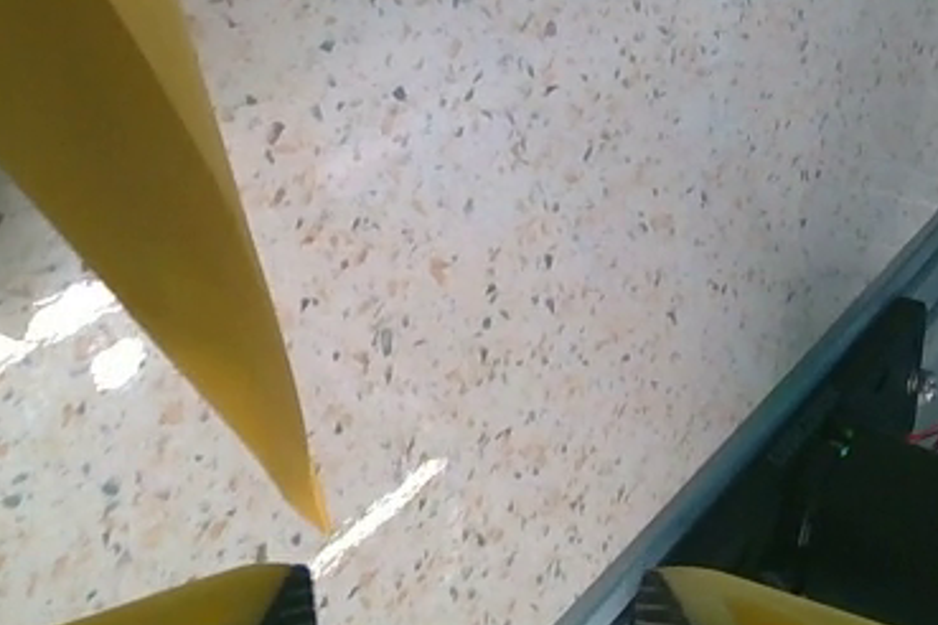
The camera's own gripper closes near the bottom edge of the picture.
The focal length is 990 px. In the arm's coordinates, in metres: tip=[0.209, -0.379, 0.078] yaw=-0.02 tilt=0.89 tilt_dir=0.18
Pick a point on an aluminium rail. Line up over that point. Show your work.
Aluminium rail: at (814, 369)
Spot straight below the gripper: (97, 401)
Error right in the picture: about 0.258 m
Error up in the picture: about -0.085 m, after correcting for the viewing angle (in raw pixels, the point is above the landing spot)
Picture right, in the arm's axes = (cos(yaw), sin(yaw)) = (cos(-0.02), sin(-0.02)) = (1.000, -0.020)
Picture up, in the arm's axes = (-sin(yaw), cos(yaw)) = (0.020, 1.000)
Move = error right * picture right + error up * picture up = 0.258 * (1.000, -0.020) + (-0.085) * (0.020, 1.000) = (0.256, -0.090) m
New position = tip + move = (0.209, -0.379) + (0.256, -0.090) = (0.465, -0.469) m
Length of the move = sqrt(0.256^2 + (-0.090)^2) = 0.271 m
Already lined up (within 0.02 m)? 0.271 >= 0.02, so no
